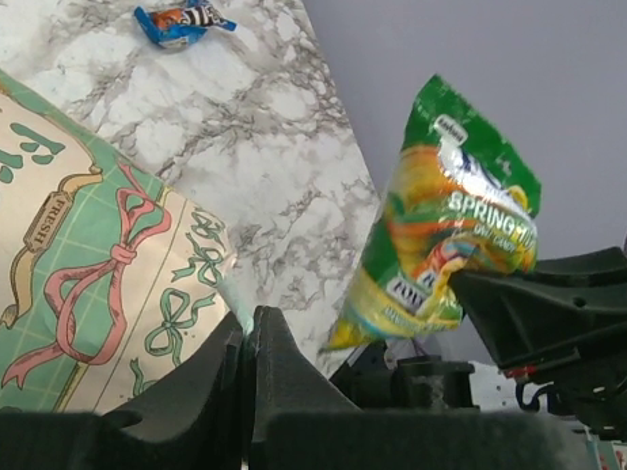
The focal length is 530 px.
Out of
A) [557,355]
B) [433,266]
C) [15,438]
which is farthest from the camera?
[557,355]

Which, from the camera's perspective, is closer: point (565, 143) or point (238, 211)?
point (238, 211)

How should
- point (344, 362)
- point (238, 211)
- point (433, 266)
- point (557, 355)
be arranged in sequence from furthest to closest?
point (344, 362) → point (238, 211) → point (557, 355) → point (433, 266)

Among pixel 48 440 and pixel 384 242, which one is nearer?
pixel 48 440

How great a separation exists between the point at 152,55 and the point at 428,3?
0.414m

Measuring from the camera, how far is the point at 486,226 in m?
0.307

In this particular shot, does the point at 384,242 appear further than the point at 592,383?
No

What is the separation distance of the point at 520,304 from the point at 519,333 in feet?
0.077

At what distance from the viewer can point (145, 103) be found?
0.515 meters

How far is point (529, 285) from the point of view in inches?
13.23

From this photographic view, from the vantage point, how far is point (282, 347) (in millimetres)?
108

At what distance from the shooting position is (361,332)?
0.319 m

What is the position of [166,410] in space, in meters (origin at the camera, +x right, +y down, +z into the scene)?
(-0.021, 0.025, 0.074)

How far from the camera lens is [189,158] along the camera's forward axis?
1.790 feet

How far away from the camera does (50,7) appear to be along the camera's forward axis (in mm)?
453

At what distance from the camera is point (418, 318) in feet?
1.057

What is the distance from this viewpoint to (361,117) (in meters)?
0.859

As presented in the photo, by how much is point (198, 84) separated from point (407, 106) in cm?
36.0

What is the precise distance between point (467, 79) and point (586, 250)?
295mm

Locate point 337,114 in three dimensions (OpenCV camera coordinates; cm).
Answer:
(3.4, -18.0, 81.2)

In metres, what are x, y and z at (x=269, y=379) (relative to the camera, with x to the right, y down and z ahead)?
(-0.008, 0.025, 0.090)

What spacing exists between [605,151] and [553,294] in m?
0.474

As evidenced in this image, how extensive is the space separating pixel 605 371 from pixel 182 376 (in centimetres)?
34.7
